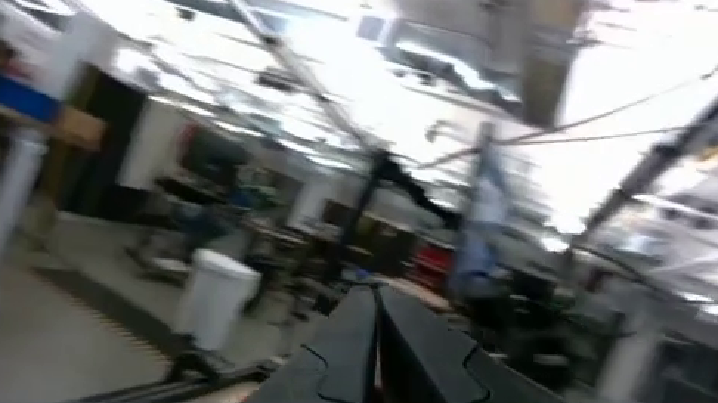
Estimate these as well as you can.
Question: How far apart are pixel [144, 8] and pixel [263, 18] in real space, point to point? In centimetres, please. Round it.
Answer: about 143 cm

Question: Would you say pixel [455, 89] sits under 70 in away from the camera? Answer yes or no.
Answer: no

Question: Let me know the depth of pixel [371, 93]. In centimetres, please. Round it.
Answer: about 476 cm

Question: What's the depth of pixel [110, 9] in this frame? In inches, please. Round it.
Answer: about 168 in

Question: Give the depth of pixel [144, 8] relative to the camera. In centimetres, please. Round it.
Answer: about 448 cm

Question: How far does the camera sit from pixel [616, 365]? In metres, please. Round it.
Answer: about 4.43 m

